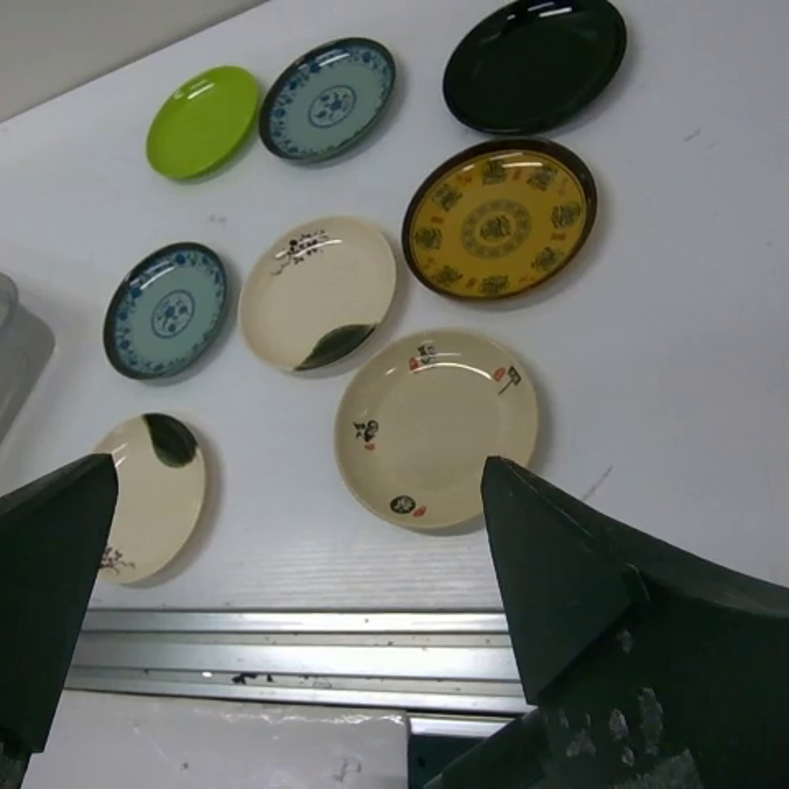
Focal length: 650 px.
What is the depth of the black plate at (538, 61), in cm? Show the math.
Physical size ≈ 14.5 cm
Edges: (447, 67), (618, 67)
Apparent size = 618 - 447 = 171 px
Depth = focal length · physical size / apparent size = 650 · 14.5 / 171 = 55.1 cm
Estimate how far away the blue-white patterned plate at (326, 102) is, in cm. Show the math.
Physical size ≈ 14.9 cm
Edges: (274, 154), (382, 46)
Apparent size = √((382 - 274)² + (154 - 46)²) = 153 px
Depth = focal length · physical size / apparent size = 650 · 14.9 / 153 = 63.3 cm
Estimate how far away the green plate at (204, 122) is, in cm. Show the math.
Physical size ≈ 14.7 cm
Edges: (157, 169), (251, 75)
Apparent size = √((251 - 157)² + (169 - 75)²) = 133 px
Depth = focal length · physical size / apparent size = 650 · 14.7 / 133 = 71.8 cm
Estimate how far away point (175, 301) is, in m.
0.649
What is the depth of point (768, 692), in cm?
5.5
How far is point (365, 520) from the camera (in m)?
0.479
